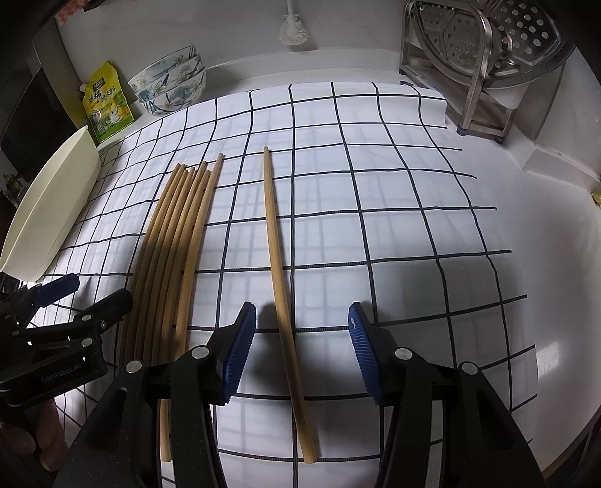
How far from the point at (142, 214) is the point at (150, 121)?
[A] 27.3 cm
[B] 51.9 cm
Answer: A
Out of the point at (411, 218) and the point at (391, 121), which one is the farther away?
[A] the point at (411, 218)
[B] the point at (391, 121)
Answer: B
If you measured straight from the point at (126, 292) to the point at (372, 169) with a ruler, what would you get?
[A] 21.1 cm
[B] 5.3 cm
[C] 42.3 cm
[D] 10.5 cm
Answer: A
